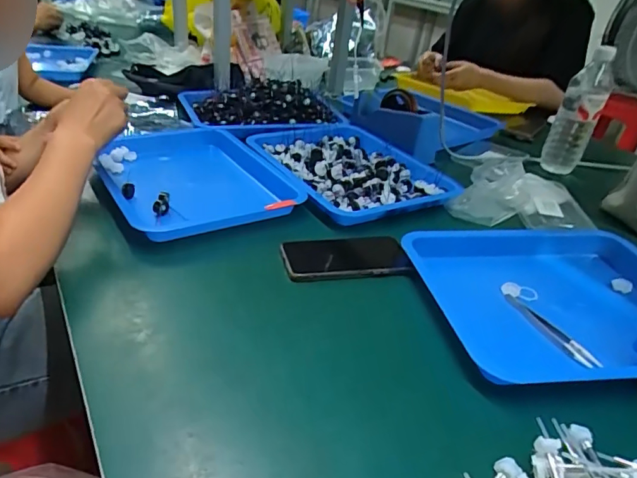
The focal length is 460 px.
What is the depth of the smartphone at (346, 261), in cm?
60.5
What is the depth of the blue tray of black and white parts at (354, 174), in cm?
81.9
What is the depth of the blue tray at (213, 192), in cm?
75.1
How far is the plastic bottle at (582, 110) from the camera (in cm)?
86.9
